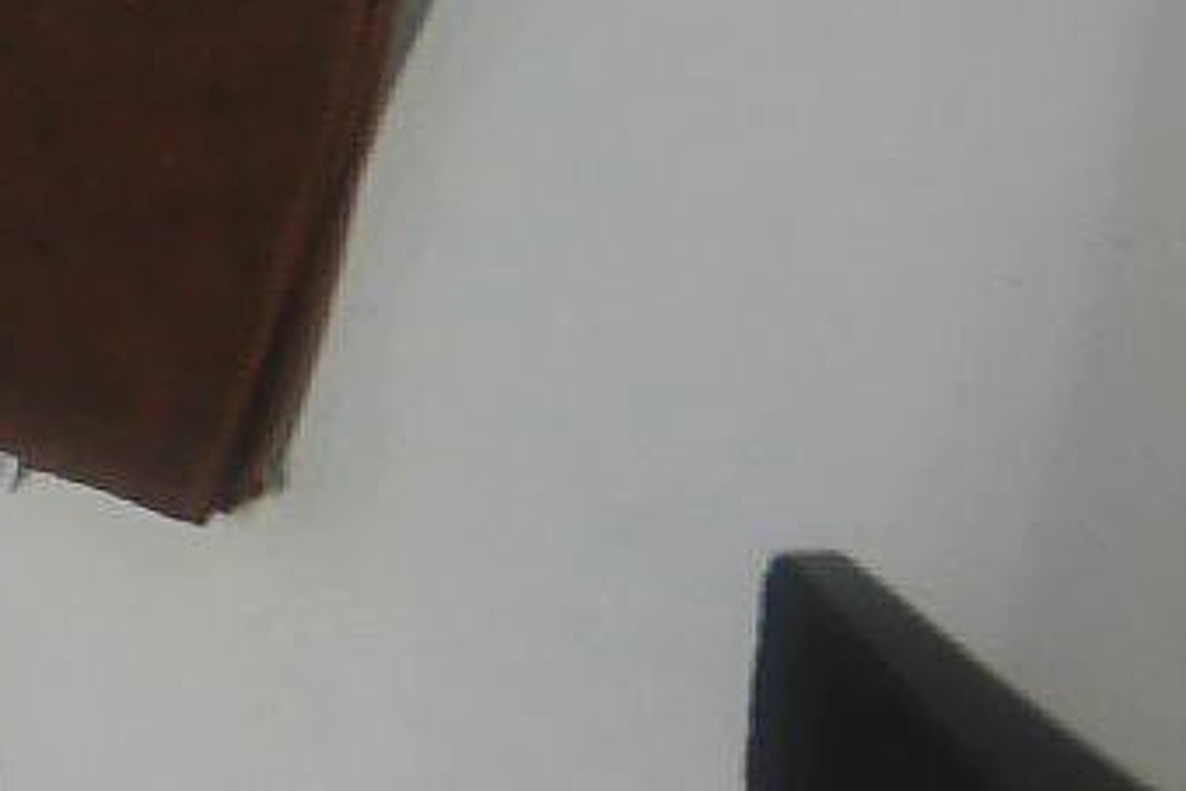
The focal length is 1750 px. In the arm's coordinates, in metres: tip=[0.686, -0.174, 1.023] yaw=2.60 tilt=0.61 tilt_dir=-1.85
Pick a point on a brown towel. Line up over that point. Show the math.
Brown towel: pixel (5, 183)
Where the gripper would land: (548, 647)
Offset right in the image: about -0.126 m
Offset up in the image: about 0.109 m
Image right, in the arm's axes = (cos(yaw), sin(yaw)) = (cos(2.60), sin(2.60)) = (-0.857, 0.516)
Image up, in the arm's axes = (-sin(yaw), cos(yaw)) = (-0.516, -0.857)
Move = offset right * image right + offset up * image up = -0.126 * (-0.857, 0.516) + 0.109 * (-0.516, -0.857) = (0.052, -0.158) m
Goal = tip + move = (0.686, -0.174) + (0.052, -0.158) = (0.738, -0.332) m
Length of the move = sqrt(0.052^2 + (-0.158)^2) = 0.166 m
Lined up already (within 0.02 m)? 0.166 >= 0.02, so no
